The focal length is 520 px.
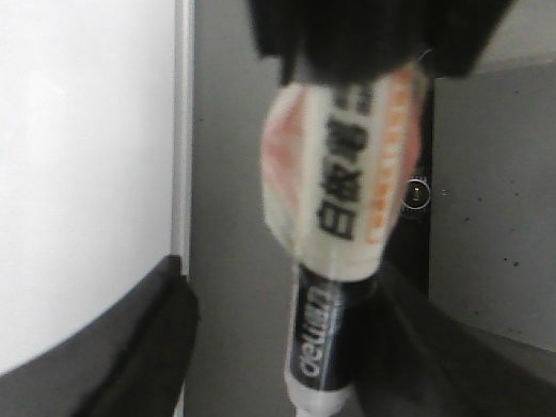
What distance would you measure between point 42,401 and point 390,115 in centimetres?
5.8

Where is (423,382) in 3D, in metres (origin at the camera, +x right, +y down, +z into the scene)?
(0.021, 0.026, 0.080)

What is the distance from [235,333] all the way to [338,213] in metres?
1.049

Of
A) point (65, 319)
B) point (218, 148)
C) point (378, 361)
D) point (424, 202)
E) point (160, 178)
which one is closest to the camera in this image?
point (378, 361)

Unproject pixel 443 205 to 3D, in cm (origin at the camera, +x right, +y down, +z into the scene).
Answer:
(25.2, -0.5, 80.3)

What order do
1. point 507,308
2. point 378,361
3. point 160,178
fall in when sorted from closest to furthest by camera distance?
point 378,361
point 160,178
point 507,308

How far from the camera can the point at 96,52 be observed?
12.93 inches

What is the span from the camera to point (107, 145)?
34.0 centimetres

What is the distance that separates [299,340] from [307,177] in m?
0.033

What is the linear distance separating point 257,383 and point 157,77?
0.851m

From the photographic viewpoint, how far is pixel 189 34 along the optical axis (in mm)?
386

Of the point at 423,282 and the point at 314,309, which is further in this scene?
the point at 423,282

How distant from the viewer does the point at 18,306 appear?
0.302 m

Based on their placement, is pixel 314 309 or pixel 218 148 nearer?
pixel 314 309

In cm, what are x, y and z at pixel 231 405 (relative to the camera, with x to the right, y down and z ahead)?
(-9.6, 40.0, 109.7)

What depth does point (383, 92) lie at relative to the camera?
0.068m

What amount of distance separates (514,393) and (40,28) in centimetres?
31.0

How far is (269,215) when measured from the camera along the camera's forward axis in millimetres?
89

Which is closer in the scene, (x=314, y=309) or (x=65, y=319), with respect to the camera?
(x=314, y=309)

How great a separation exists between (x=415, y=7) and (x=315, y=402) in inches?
2.78

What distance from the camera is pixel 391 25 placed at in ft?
0.205

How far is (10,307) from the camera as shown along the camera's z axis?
29.8 centimetres

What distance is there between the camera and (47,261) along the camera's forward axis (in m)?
0.314
